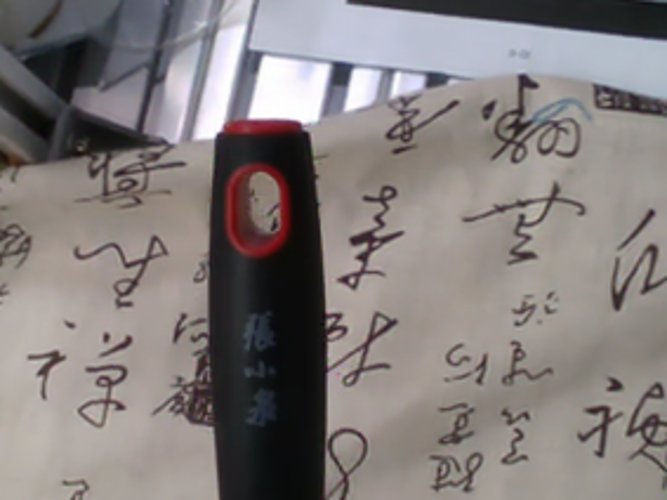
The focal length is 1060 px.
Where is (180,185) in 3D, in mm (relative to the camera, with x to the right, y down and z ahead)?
(-59, -25, 410)

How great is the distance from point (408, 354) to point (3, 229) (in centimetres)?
18.0

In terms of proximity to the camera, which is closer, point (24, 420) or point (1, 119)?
point (1, 119)

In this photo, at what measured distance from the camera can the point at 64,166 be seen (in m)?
0.407

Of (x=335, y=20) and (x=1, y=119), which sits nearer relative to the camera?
(x=1, y=119)

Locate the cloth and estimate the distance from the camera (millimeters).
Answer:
(661, 357), 399 millimeters

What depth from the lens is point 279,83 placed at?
1.479 ft

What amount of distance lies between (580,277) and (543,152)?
52mm

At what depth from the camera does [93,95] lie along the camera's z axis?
18.19 inches

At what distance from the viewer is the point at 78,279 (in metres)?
0.436

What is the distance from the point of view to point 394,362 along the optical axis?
0.407 metres

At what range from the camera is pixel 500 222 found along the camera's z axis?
0.422 meters

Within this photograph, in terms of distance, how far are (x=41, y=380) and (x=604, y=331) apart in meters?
0.222

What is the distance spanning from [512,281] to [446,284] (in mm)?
25

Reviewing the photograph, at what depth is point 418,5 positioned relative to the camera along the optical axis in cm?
44.9

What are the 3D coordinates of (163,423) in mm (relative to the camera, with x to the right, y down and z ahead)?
(-68, 69, 419)

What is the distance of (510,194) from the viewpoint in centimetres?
42.5

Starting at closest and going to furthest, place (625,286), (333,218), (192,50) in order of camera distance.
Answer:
(625,286) → (333,218) → (192,50)
